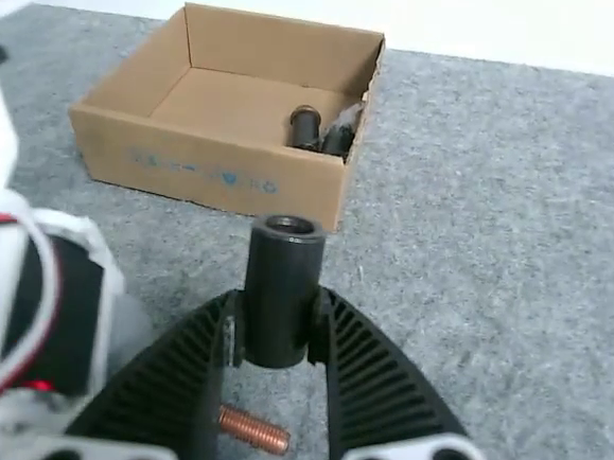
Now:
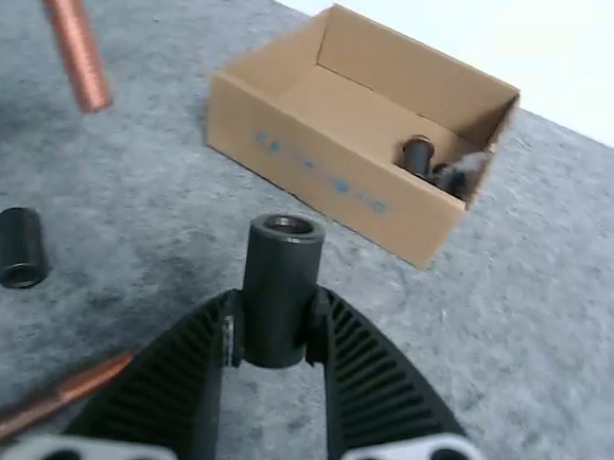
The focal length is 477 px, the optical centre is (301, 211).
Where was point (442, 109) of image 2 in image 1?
[322, 74]
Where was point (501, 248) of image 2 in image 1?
[405, 189]
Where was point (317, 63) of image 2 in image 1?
[191, 65]
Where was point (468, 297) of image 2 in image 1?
[382, 244]
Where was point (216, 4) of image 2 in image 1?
[79, 38]
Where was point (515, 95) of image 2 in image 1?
[381, 40]
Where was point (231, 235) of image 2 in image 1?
[135, 261]
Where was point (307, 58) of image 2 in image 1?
[177, 65]
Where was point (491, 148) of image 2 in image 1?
[363, 97]
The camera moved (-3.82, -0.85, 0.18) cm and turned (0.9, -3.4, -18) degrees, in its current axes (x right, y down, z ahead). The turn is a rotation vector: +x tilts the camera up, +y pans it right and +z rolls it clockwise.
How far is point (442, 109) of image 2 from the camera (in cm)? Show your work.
Match in image 1: (322, 74)
Lens distortion: small
Without the rotation = (322, 74) rotated by (-0.9, 3.4, 18) degrees = (390, 99)
Parallax in x = 390 - 442 = -52 px
Pixels from centre = 390 - 301 = 89 px
Depth = (focal length · move right - pixels from centre · move ahead) / parallax = (477 · (-3.82) - 89 · 0.18) / (-52) = (-1822.14 - 16.02) / (-52) = -1838.16 / (-52) = 35.3 cm
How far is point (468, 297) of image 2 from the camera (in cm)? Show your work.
Match in image 1: (382, 244)
Lens distortion: small
Without the rotation = (382, 244) rotated by (-0.9, 3.4, 18) degrees = (396, 280)
Parallax in x = 396 - 468 = -72 px
Pixels from centre = 396 - 301 = 95 px
Depth = (focal length · move right - pixels from centre · move ahead) / parallax = (477 · (-3.82) - 95 · 0.18) / (-72) = (-1822.14 - 17.1) / (-72) = -1839.24 / (-72) = 25.5 cm
